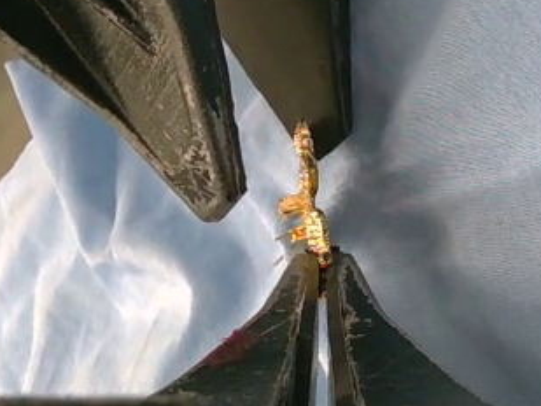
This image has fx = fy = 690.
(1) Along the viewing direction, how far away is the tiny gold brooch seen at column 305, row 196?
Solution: 0.151 m.
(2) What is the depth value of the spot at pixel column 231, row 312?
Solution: 0.185 m.
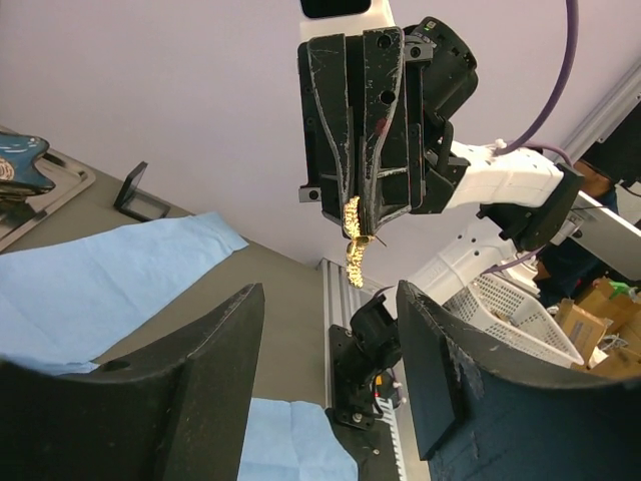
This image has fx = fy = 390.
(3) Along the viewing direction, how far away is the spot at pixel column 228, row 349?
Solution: 0.100 m.
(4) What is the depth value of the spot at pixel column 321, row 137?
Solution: 0.232 m.
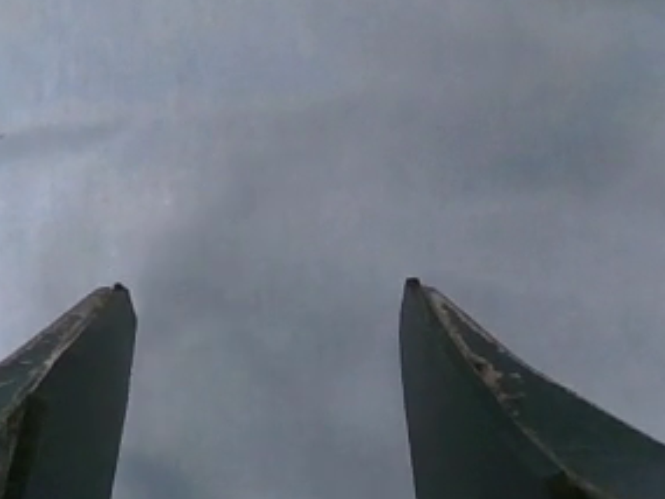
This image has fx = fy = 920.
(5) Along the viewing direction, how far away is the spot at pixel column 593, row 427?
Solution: 0.095 m.
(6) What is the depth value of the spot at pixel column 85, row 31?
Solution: 0.152 m.
